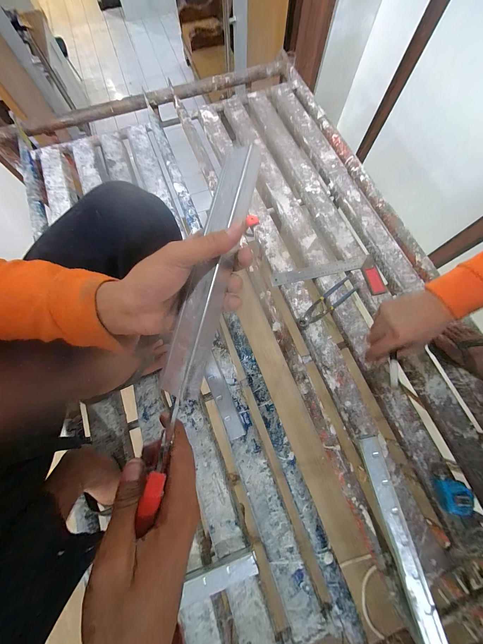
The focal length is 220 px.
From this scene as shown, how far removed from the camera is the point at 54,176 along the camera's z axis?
0.75 metres

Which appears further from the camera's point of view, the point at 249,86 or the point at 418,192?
the point at 418,192

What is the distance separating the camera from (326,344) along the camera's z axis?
1.900 ft

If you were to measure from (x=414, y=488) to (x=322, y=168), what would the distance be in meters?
0.94

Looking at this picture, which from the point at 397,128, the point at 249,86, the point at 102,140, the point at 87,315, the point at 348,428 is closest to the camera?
the point at 87,315

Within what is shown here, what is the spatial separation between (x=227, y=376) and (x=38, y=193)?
0.86 meters

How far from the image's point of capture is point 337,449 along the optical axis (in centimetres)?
51.9

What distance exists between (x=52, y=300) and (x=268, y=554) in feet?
2.02

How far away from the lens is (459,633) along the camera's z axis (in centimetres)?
46.6

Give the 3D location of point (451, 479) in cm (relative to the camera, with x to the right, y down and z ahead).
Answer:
(46.0, 34.4, 48.6)

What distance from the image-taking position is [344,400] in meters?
0.54

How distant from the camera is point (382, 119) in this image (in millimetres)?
1384

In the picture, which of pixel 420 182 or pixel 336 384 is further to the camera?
pixel 420 182

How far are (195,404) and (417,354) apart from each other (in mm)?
578

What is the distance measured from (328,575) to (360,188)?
1.05 metres

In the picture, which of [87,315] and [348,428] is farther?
[348,428]

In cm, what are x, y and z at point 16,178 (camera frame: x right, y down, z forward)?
(-132.2, -84.4, 130.4)

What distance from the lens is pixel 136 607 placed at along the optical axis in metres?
0.15

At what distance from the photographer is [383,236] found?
67.5 cm

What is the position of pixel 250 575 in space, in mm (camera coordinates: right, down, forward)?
(17, 511, 449)

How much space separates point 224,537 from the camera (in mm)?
481

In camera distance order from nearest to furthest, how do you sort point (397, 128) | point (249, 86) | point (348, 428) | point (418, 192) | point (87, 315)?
point (87, 315), point (348, 428), point (249, 86), point (397, 128), point (418, 192)

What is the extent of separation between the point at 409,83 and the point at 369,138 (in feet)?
0.92
